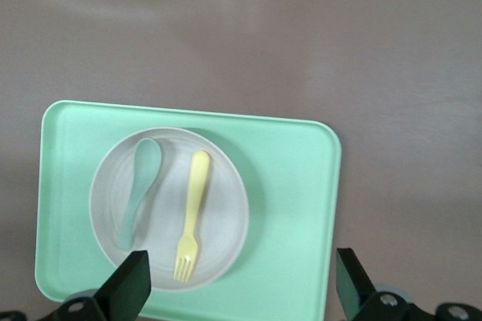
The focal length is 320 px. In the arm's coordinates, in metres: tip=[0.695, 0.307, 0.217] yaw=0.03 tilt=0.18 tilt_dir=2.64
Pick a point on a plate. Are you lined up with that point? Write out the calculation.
Plate: at (221, 230)
Where the gripper would land: (281, 184)
Error right in the image ≈ -0.075 m
Error up in the image ≈ -0.057 m
Image right, in the arm's axes = (cos(yaw), sin(yaw)) = (cos(0.03), sin(0.03)) = (1.000, 0.030)
Image up, in the arm's axes = (-sin(yaw), cos(yaw)) = (-0.030, 1.000)
Move = error right × image right + error up × image up = -0.075 × (1.000, 0.030) + (-0.057) × (-0.030, 1.000) = (-0.073, -0.059) m
Target = tip + move = (0.695, 0.307) + (-0.073, -0.059) = (0.622, 0.248) m
Length of the move = √((-0.073)² + (-0.059)²) = 0.094 m
Lined up (within 0.02 m)? 0.094 ≥ 0.02, so no
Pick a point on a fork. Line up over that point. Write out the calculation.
Fork: at (188, 246)
Where the gripper would land: (281, 184)
Error right in the image ≈ -0.114 m
Error up in the image ≈ -0.077 m
Image right, in the arm's axes = (cos(yaw), sin(yaw)) = (cos(0.03), sin(0.03)) = (1.000, 0.030)
Image up, in the arm's axes = (-sin(yaw), cos(yaw)) = (-0.030, 1.000)
Move = error right × image right + error up × image up = -0.114 × (1.000, 0.030) + (-0.077) × (-0.030, 1.000) = (-0.112, -0.080) m
Target = tip + move = (0.695, 0.307) + (-0.112, -0.080) = (0.583, 0.227) m
Length of the move = √((-0.112)² + (-0.080)²) = 0.138 m
Already lined up (within 0.02 m)? 0.138 ≥ 0.02, so no
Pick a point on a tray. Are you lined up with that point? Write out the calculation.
Tray: at (287, 159)
Where the gripper would land: (281, 184)
Error right in the image ≈ 0.007 m
Error up in the image ≈ 0.031 m
Image right, in the arm's axes = (cos(yaw), sin(yaw)) = (cos(0.03), sin(0.03)) = (1.000, 0.030)
Image up, in the arm's axes = (-sin(yaw), cos(yaw)) = (-0.030, 1.000)
Move = error right × image right + error up × image up = 0.007 × (1.000, 0.030) + 0.031 × (-0.030, 1.000) = (0.006, 0.031) m
Target = tip + move = (0.695, 0.307) + (0.006, 0.031) = (0.701, 0.338) m
Length of the move = √(0.006² + 0.031²) = 0.032 m
Lined up (within 0.02 m)? 0.032 ≥ 0.02, so no
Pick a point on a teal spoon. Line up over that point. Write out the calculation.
Teal spoon: at (148, 154)
Where the gripper would land: (281, 184)
Error right in the image ≈ -0.157 m
Error up in the image ≈ 0.039 m
Image right, in the arm's axes = (cos(yaw), sin(yaw)) = (cos(0.03), sin(0.03)) = (1.000, 0.030)
Image up, in the arm's axes = (-sin(yaw), cos(yaw)) = (-0.030, 1.000)
Move = error right × image right + error up × image up = -0.157 × (1.000, 0.030) + 0.039 × (-0.030, 1.000) = (-0.158, 0.034) m
Target = tip + move = (0.695, 0.307) + (-0.158, 0.034) = (0.537, 0.341) m
Length of the move = √((-0.158)² + 0.034²) = 0.162 m
Already lined up (within 0.02 m)? 0.162 ≥ 0.02, so no
